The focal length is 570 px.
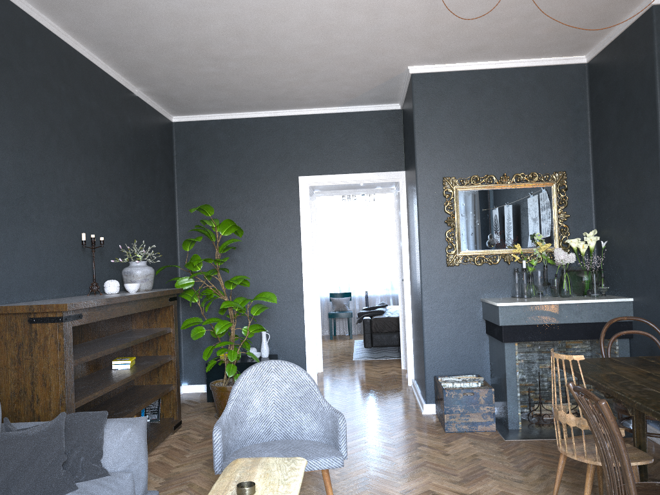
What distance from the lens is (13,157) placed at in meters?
3.33

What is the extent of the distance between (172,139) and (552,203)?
12.9ft

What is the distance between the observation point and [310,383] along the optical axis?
2998mm

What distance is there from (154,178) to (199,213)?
734 mm

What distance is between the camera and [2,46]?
129 inches

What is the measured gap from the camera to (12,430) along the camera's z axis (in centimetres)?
249

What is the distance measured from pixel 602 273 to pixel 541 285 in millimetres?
460

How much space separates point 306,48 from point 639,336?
3.30 metres

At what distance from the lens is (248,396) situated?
2963 mm

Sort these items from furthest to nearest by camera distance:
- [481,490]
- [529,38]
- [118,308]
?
1. [529,38]
2. [118,308]
3. [481,490]

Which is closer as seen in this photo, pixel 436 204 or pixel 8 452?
pixel 8 452

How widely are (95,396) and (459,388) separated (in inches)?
103

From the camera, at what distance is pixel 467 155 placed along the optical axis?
4.94m

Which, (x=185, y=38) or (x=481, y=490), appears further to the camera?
(x=185, y=38)

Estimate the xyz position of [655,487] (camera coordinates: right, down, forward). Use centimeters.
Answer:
(126, 89, 221)

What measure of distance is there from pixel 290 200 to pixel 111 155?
6.70 feet

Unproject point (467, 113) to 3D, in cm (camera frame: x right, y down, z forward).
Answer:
(119, -124, 494)

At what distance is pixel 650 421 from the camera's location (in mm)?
4067

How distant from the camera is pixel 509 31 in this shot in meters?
4.28

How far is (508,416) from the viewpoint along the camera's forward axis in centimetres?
435

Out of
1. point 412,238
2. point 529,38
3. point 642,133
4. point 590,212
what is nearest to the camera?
point 642,133

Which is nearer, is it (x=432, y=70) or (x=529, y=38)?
(x=529, y=38)

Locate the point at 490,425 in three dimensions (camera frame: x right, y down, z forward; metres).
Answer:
(1.21, 1.28, 4.32)
